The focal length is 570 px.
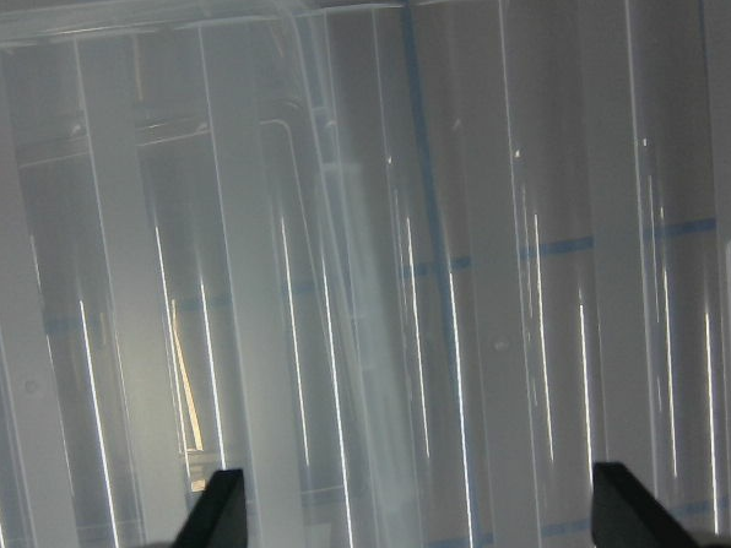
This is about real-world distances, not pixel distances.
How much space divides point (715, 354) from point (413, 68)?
13.40 inches

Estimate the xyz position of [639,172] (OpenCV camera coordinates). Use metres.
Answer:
(0.220, -0.082, 0.454)

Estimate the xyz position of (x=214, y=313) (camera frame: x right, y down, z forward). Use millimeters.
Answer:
(-123, 32, 465)

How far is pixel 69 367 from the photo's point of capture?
0.470 m

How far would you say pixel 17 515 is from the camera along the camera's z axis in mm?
479

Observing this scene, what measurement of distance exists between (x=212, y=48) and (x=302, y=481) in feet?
1.170

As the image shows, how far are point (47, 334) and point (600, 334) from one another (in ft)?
1.487

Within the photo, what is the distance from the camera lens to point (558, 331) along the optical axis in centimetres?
46.5

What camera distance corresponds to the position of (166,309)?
46.5cm

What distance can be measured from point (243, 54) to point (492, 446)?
14.77 inches

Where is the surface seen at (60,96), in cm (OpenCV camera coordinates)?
(-24.1, -14.1, 45.2)

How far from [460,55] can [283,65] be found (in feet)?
0.457

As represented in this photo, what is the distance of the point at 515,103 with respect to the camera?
451 millimetres

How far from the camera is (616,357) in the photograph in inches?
18.34

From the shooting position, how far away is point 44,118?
45.4cm

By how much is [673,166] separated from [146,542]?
534mm

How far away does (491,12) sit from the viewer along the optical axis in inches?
17.54

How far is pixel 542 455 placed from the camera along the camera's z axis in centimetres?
47.2
